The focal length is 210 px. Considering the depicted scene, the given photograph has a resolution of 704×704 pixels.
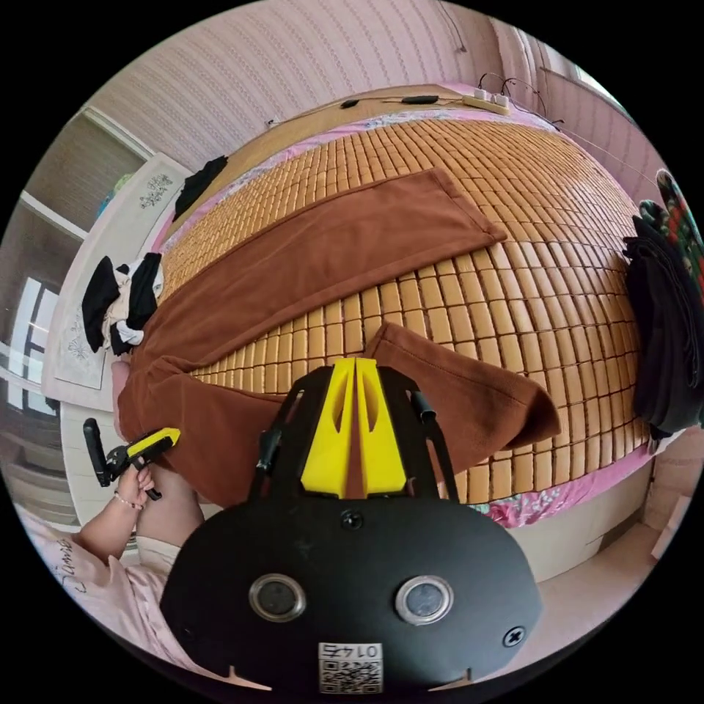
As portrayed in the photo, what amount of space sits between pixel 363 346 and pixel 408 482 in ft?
0.549

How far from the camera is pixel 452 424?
16.5cm

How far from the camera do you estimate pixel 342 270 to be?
0.243 meters

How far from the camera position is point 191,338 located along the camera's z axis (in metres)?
0.339

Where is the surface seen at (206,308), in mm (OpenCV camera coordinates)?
(-294, -101, 345)

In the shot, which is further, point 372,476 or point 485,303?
point 485,303

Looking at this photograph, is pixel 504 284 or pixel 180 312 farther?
pixel 180 312

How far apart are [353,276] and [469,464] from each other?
0.234m

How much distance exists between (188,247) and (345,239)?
663mm

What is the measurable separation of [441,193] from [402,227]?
0.317 feet

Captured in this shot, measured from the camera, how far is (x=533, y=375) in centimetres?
15.0

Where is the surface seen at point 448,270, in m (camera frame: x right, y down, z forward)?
(0.105, -0.098, 0.202)

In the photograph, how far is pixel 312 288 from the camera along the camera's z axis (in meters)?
0.251

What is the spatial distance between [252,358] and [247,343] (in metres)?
0.027

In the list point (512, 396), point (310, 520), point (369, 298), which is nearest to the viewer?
point (310, 520)

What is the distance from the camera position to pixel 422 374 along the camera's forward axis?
0.181 metres

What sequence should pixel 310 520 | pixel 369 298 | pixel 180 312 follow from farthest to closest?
1. pixel 180 312
2. pixel 369 298
3. pixel 310 520

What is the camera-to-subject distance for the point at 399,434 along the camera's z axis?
0.073 meters

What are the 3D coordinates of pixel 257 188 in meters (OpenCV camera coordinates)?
(-0.274, -0.488, 0.434)

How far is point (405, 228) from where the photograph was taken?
23.2cm

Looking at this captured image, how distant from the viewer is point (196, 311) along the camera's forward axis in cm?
35.8

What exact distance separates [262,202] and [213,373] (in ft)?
1.355

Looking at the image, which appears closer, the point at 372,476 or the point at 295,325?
the point at 372,476
